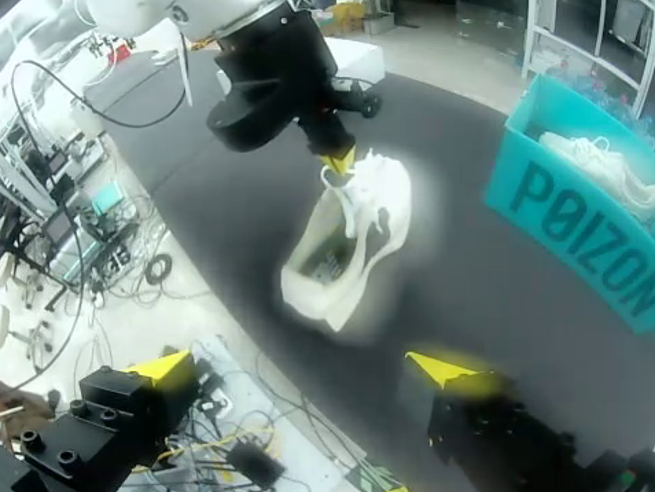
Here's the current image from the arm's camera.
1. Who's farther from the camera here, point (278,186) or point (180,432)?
point (180,432)
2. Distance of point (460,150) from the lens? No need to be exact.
approximately 51cm
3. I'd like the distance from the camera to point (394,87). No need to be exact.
approximately 66cm
